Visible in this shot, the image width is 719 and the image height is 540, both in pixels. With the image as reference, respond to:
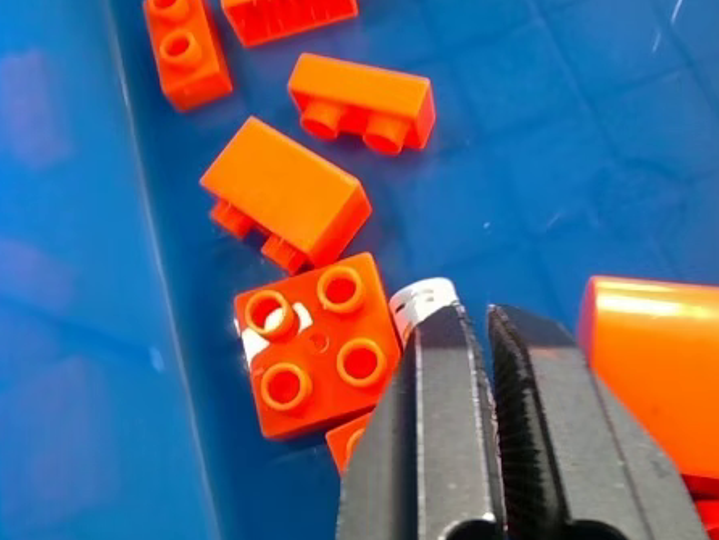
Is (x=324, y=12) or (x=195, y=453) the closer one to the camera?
(x=195, y=453)

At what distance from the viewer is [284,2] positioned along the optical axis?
0.16 metres

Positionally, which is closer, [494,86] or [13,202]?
[13,202]

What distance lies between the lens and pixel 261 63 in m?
0.17

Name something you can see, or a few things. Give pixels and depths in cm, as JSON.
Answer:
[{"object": "curved orange brick", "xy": [698, 381], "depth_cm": 9.8}, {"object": "square four-stud brick", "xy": [315, 353], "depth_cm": 13.0}]

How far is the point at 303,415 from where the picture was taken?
126 millimetres

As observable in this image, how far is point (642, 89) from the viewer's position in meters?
0.15

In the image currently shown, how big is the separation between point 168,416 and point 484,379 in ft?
0.25

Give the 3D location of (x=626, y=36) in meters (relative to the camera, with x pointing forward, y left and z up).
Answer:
(0.154, -0.065, 0.057)

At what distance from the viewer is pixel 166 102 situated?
17.0 cm

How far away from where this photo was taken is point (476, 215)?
0.14 meters

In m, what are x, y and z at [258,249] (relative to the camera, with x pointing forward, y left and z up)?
(0.150, 0.023, 0.005)

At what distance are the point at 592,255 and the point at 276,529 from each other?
87 mm

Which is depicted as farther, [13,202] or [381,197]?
[381,197]

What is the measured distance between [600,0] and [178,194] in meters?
0.12

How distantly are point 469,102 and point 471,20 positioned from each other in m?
0.03

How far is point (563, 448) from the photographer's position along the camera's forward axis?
6.4 centimetres

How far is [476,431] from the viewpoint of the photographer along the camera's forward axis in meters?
0.07
